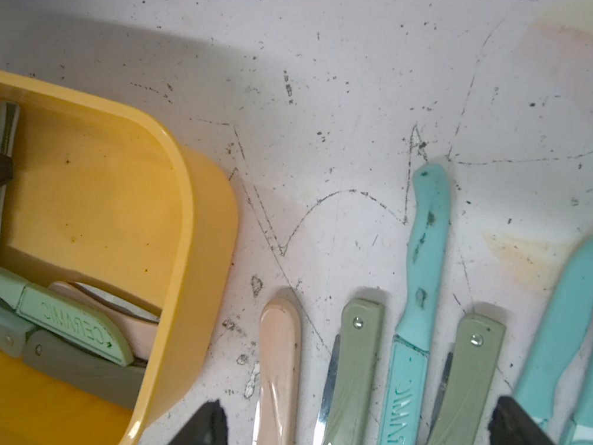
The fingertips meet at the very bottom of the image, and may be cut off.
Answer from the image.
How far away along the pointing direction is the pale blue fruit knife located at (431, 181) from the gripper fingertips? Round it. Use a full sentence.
Projected onto the approach axis, the distance from the fingertips to the pale blue fruit knife located at (431, 181) comes to 12cm.

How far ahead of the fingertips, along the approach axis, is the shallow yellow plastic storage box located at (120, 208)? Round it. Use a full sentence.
The forward offset of the shallow yellow plastic storage box located at (120, 208) from the gripper's fingertips along the gripper's pointing direction is 16cm.

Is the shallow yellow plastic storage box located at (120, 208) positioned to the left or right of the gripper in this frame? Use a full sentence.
To reach the shallow yellow plastic storage box located at (120, 208), the hand has to go left.

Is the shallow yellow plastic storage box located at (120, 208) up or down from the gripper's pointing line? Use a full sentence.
For pointing at the shallow yellow plastic storage box located at (120, 208), the required vertical shift in the end effector's frame is down.

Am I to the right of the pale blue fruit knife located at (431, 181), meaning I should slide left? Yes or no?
no

